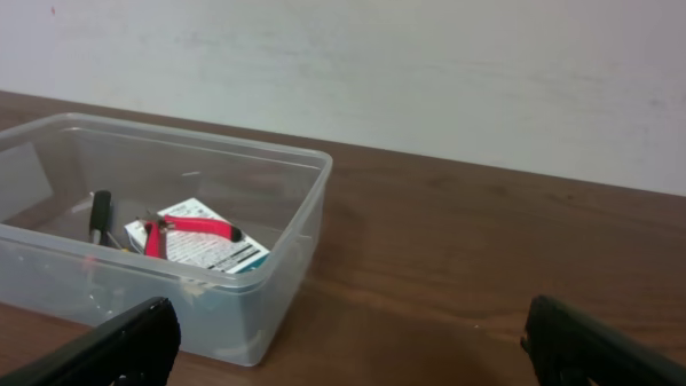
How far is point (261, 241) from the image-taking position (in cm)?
39.7

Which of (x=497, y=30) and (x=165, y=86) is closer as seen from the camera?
(x=497, y=30)

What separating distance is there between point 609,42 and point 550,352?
0.546m

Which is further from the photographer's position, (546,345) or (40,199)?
(40,199)

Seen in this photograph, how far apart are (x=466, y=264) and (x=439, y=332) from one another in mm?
101

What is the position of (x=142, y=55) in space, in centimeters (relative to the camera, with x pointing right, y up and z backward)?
(-35.2, 24.1, -64.8)

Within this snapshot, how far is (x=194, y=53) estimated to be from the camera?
621 millimetres

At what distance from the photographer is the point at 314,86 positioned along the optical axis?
60.3 centimetres

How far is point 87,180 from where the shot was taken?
1.422 feet

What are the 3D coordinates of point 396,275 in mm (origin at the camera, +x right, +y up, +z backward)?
(53, -81, -364)

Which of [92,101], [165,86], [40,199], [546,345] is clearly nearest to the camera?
[546,345]

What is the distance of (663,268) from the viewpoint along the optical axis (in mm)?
395

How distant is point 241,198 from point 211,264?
0.102 meters

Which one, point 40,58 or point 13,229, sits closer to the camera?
point 13,229

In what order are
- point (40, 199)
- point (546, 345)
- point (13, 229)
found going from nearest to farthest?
point (546, 345)
point (13, 229)
point (40, 199)

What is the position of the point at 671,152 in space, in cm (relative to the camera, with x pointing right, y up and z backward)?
(47.0, 5.7, -52.4)

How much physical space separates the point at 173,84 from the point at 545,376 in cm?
71.5

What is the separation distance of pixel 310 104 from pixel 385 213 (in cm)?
26.0

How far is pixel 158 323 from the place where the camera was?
0.087 meters

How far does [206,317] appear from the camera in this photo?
9.40 inches

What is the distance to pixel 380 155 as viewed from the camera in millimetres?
608

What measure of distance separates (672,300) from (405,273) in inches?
10.14

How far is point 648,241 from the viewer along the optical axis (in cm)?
43.9
